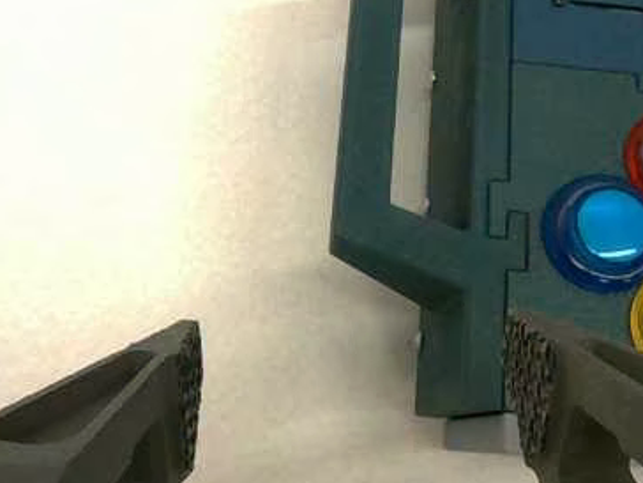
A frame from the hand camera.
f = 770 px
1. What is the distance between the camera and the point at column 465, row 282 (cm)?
20.4 cm
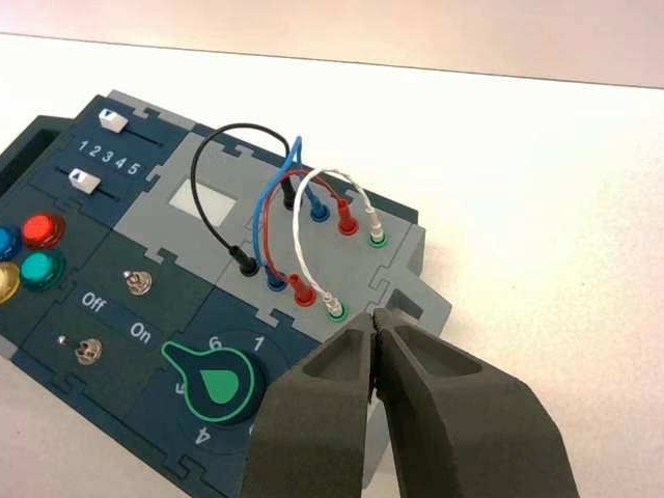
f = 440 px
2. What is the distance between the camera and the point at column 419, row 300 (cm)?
27.2 cm
